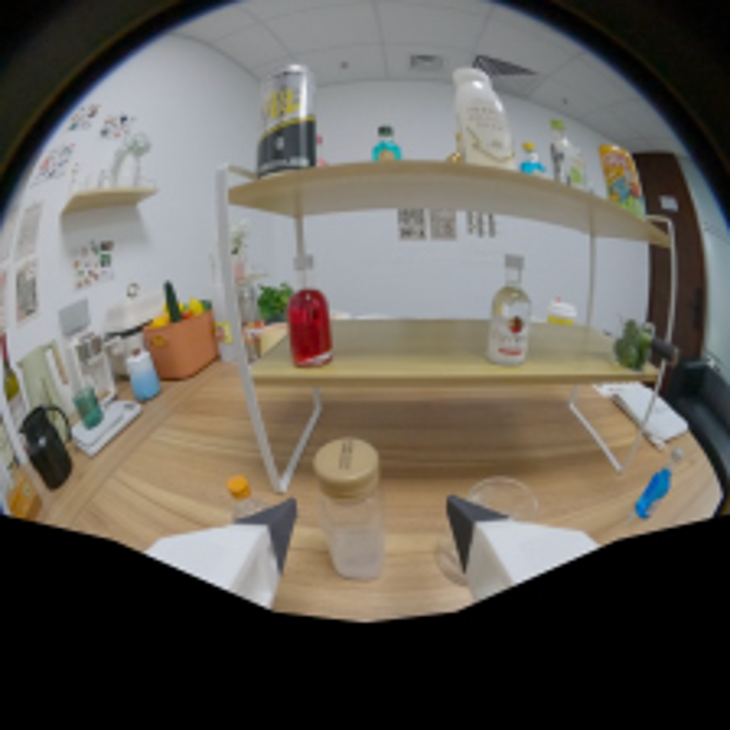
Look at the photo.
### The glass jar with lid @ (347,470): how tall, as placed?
15 centimeters

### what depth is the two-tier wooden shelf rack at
28 centimeters

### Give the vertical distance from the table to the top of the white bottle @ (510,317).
25 centimeters

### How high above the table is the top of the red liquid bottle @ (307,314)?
23 centimeters

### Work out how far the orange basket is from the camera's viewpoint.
60 centimeters

